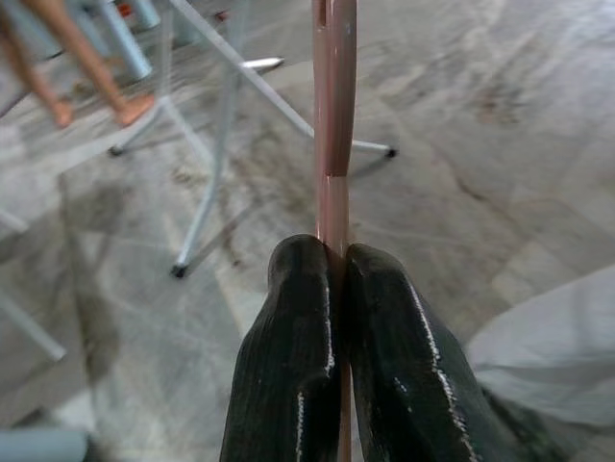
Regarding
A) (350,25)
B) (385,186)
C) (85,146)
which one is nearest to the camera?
(350,25)

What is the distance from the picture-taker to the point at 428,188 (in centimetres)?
93.3

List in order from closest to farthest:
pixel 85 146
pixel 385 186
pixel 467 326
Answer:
pixel 467 326, pixel 385 186, pixel 85 146

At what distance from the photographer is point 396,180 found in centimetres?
95.8

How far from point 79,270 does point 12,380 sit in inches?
10.10

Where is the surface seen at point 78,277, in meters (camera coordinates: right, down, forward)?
(-0.553, 0.110, 0.921)

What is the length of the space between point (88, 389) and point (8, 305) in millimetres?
229

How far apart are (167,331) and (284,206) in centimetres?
38.8

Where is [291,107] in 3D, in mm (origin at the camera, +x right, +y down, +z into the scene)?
(-59, -370, 1165)

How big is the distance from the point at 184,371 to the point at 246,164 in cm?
54.4

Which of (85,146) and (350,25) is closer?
(350,25)

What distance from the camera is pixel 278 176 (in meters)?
1.015

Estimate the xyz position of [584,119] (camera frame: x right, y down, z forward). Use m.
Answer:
(0.700, -0.285, 0.994)

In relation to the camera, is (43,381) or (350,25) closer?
(350,25)

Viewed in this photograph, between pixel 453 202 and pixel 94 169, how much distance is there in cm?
98.6

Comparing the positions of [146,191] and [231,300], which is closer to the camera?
[231,300]

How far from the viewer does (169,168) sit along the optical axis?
108.4cm

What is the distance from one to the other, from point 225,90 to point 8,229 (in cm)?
75.7

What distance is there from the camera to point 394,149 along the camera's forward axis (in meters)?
0.987

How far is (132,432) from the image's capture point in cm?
73.3

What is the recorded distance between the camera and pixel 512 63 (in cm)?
115.7

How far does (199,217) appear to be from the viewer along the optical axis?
873 mm

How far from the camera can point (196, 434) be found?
0.714 meters
